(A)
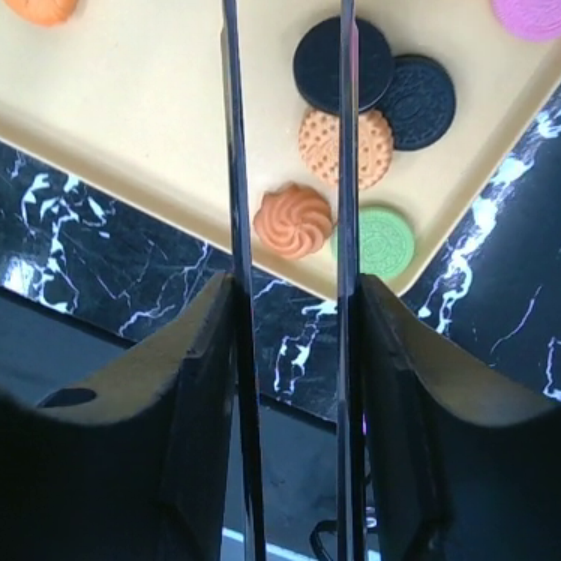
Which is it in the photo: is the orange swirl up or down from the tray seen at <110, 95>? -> down
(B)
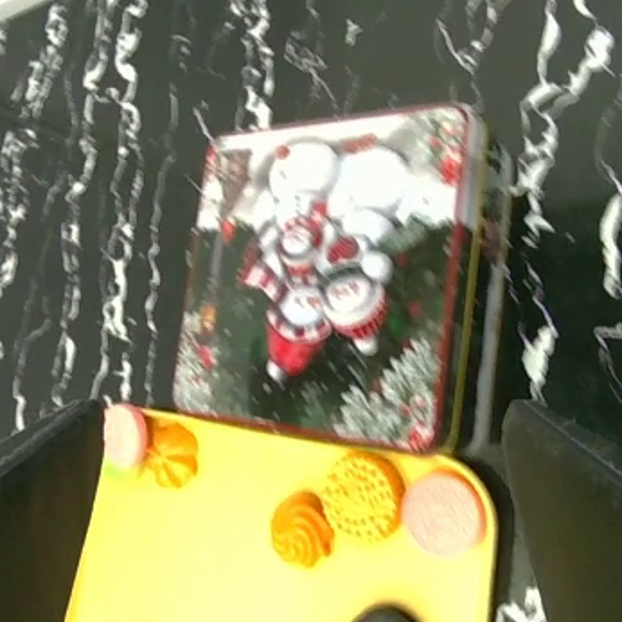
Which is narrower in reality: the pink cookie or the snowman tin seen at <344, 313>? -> the pink cookie
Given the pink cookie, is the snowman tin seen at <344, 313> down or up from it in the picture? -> up
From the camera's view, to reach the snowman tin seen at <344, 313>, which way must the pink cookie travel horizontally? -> left
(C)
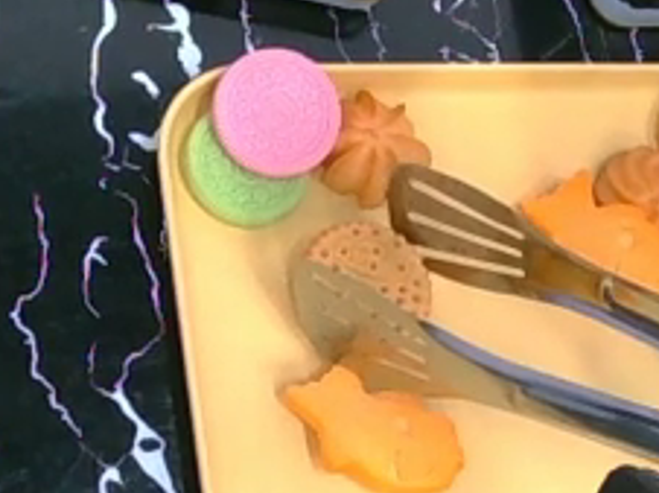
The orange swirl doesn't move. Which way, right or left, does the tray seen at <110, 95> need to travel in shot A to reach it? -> right
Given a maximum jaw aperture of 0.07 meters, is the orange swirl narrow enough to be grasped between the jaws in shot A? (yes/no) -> yes
